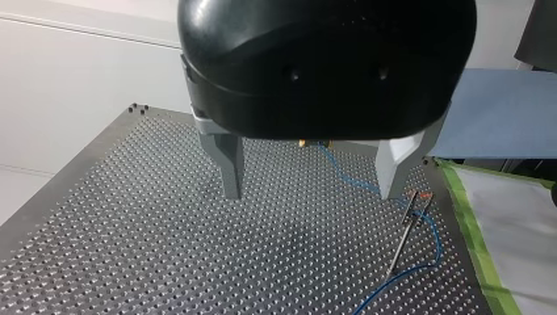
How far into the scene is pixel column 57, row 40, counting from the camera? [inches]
57
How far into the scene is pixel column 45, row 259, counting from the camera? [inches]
23
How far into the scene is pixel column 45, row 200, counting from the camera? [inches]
27
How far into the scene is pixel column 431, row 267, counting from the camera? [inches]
28
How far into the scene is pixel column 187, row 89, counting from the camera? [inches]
60
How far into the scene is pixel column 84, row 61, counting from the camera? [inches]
59
